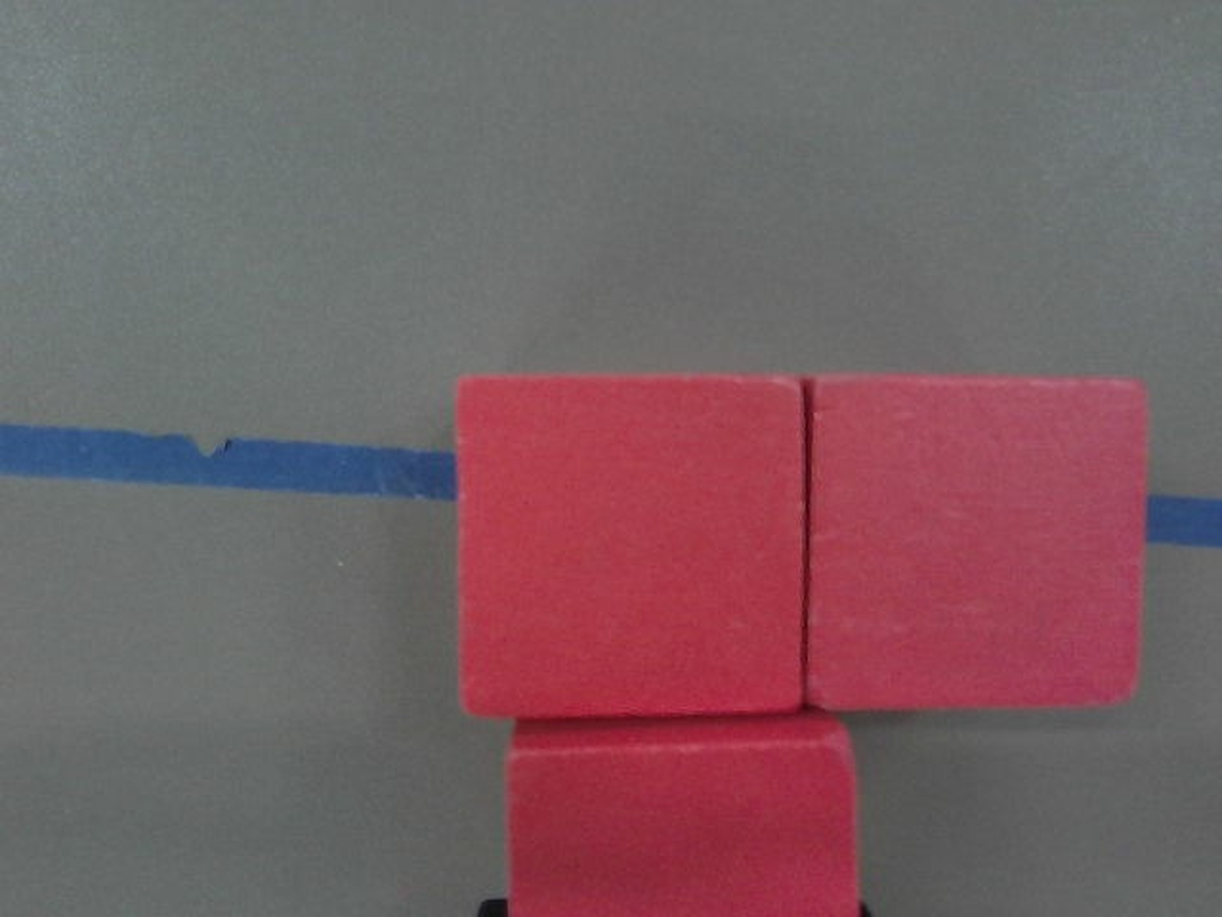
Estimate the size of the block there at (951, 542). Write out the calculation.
True size ≈ 5.1 cm
Opposite edges: (813, 541), (1143, 544)
Apparent size = √((1143 - 813)² + (544 - 541)²) = 330 px
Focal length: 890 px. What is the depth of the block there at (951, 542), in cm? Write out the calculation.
Depth = focal length × true size / apparent size = 890 × 5.1 / 330 = 13.8 cm
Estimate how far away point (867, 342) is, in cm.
18.0
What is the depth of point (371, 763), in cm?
17.9
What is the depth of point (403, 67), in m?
0.173
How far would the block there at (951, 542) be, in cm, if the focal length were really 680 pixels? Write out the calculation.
Depth = focal length × true size / apparent size = 680 × 5.1 / 330 = 10.5 cm
